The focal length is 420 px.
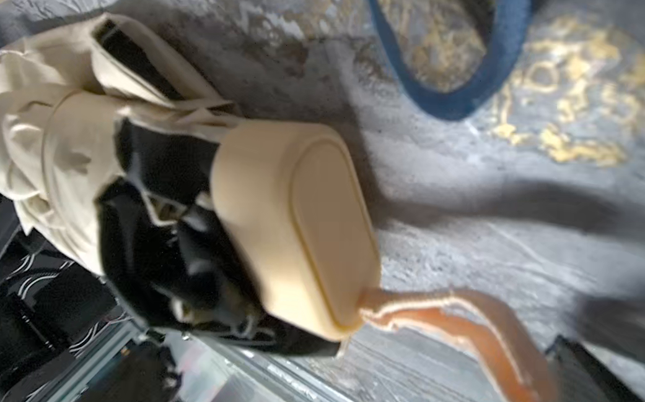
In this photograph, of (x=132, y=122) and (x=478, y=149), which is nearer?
(x=478, y=149)

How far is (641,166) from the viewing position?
66 millimetres

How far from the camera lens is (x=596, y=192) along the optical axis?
7.4 centimetres

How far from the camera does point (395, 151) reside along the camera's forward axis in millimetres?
102

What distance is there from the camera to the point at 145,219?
11.2cm

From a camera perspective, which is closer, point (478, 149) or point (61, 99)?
point (478, 149)

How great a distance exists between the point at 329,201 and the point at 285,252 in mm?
14

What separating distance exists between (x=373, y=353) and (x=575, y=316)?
10.4 cm

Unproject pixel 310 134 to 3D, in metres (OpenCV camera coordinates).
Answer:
(-0.002, -0.014, 0.091)

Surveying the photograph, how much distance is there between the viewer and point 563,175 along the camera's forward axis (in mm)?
76

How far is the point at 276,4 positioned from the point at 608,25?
2.77 inches

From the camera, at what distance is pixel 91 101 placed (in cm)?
13.7

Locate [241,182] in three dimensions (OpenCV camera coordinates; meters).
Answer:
(-0.017, -0.005, 0.092)

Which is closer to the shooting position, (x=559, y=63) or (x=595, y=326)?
(x=559, y=63)

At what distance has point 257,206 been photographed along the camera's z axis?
0.091m

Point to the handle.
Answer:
(500,345)

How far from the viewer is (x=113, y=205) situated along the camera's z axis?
0.110 metres

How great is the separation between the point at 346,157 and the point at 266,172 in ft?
0.067
